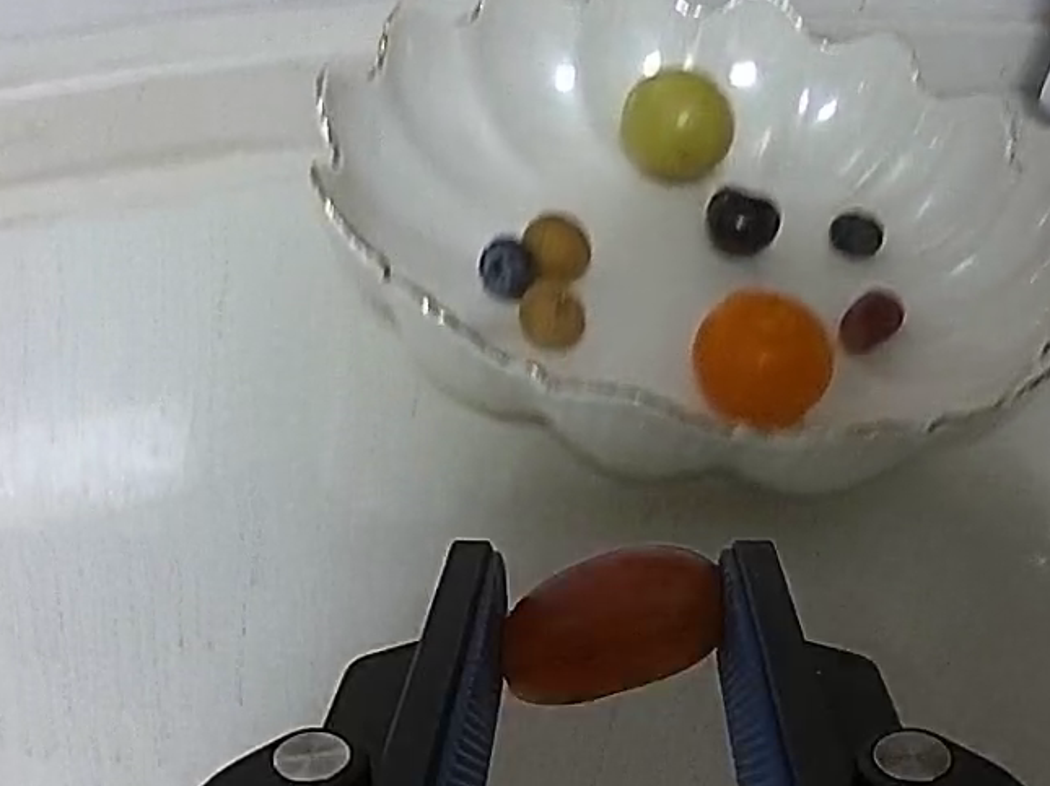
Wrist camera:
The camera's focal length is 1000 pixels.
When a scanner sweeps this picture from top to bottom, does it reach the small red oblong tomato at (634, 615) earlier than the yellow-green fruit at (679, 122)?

No.

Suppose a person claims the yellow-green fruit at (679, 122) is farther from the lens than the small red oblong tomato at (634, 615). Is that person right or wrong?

Right.

